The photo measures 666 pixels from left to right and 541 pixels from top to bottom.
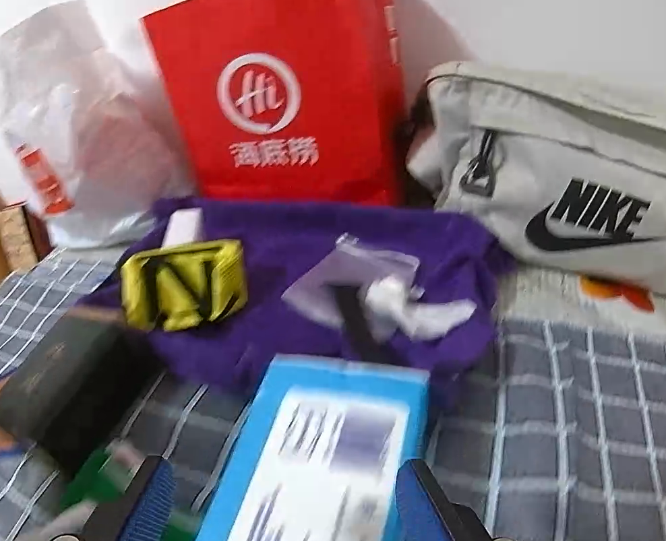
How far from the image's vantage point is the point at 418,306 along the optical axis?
28.4 cm

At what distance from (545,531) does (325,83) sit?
377mm

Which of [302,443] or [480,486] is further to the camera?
[480,486]

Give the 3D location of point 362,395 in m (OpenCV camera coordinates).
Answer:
(0.015, 0.062, 0.199)

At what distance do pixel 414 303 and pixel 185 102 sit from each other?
320 mm

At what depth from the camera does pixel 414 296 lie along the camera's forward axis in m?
0.327

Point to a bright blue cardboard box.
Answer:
(309,505)

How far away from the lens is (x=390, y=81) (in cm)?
38.3

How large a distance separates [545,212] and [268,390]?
0.910 feet

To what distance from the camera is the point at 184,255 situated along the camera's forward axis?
0.345 meters

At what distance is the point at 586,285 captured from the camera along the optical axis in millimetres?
341

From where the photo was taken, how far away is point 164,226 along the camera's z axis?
1.446 feet

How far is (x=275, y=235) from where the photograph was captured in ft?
1.444

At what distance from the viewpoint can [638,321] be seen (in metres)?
0.298

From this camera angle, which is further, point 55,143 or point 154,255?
point 55,143

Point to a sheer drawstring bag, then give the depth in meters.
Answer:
[351, 283], 0.342 meters

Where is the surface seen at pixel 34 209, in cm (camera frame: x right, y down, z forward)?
(-42.1, -11.2, 48.4)

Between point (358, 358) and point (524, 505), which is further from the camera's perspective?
point (358, 358)

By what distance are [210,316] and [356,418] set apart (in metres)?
0.183
